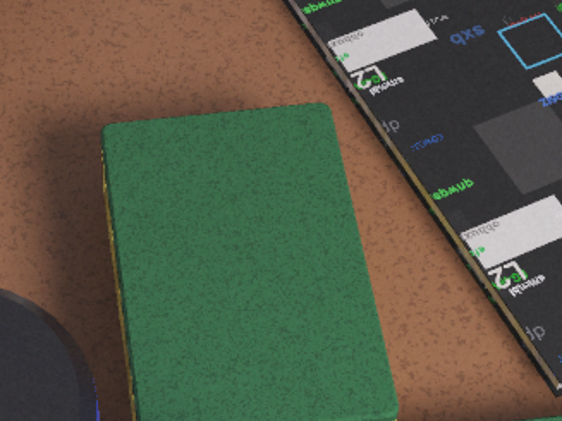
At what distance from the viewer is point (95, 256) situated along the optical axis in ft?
1.869

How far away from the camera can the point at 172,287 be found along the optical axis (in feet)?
1.724

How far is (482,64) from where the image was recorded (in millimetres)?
611

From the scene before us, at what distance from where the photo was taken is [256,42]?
624mm

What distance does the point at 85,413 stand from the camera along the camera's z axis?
1.363ft

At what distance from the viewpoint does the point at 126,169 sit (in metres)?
0.549

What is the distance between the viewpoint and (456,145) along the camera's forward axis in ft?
1.938
